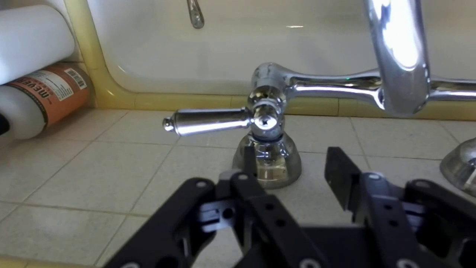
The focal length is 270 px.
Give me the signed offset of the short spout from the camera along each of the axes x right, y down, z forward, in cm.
(9.6, -4.4, 16.0)

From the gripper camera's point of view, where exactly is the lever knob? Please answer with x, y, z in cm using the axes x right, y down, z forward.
(-1.9, -1.0, 18.6)

